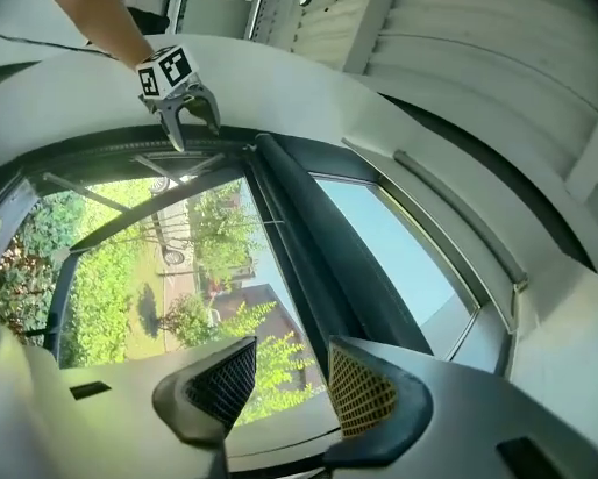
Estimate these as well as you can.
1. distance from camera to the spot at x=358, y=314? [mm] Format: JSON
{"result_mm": 188}
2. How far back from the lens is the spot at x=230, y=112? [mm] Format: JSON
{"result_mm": 415}
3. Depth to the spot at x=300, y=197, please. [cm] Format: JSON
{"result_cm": 31.0}
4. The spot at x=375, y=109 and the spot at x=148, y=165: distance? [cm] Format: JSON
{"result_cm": 77.2}
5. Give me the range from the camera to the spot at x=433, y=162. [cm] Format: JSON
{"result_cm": 65.1}
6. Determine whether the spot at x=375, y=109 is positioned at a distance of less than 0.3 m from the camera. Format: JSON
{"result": false}
